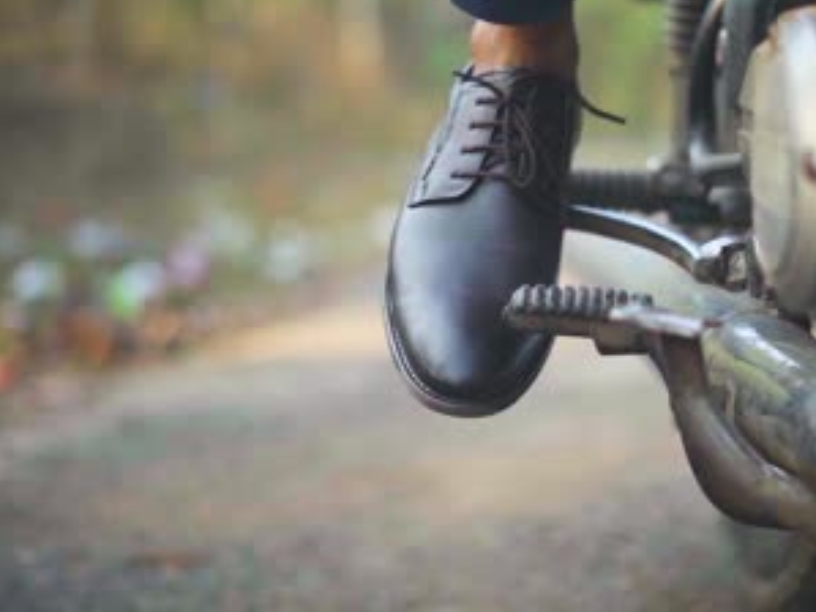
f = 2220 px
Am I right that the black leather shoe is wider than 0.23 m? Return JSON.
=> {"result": false}
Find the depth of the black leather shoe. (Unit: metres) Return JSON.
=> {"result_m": 1.46}
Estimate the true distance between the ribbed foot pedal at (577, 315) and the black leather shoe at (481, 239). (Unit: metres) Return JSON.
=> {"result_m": 0.21}
